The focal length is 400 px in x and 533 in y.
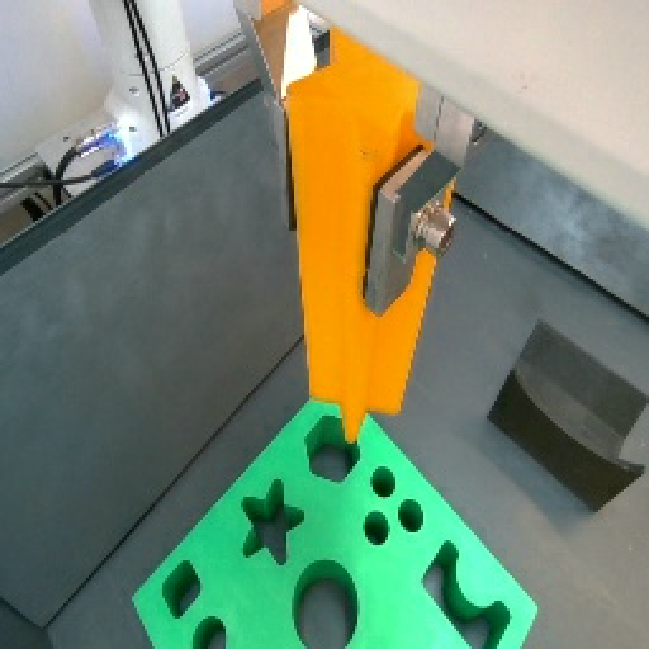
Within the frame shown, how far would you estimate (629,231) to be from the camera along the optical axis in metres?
0.503

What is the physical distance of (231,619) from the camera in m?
0.310

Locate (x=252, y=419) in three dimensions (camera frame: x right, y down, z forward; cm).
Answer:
(-7.2, 7.8, 44.6)

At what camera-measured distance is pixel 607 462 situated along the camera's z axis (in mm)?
351

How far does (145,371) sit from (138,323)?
37mm

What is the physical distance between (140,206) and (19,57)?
0.571m

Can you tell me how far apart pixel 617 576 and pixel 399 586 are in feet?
0.711

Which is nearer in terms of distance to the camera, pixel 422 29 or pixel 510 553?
pixel 422 29

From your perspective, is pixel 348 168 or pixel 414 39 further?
pixel 348 168

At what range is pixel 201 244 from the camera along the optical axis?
1.386 feet

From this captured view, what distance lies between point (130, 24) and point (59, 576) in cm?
45.2

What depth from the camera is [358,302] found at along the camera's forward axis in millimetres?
156

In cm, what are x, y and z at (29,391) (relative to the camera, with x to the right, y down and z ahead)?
(-25.0, 4.2, 34.1)

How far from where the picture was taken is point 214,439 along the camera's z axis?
435mm

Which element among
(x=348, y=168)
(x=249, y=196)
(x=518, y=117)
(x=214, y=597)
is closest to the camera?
(x=518, y=117)

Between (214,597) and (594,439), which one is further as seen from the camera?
(594,439)

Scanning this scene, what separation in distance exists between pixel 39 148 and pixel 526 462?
2.707 feet

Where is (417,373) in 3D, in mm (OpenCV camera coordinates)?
(118, 41, 469)

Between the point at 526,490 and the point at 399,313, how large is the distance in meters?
0.318

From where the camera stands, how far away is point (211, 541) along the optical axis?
0.337 metres

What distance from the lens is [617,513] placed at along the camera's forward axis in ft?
1.279

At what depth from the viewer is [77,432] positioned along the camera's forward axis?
361 millimetres

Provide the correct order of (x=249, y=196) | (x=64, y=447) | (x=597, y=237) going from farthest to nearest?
(x=597, y=237) → (x=249, y=196) → (x=64, y=447)
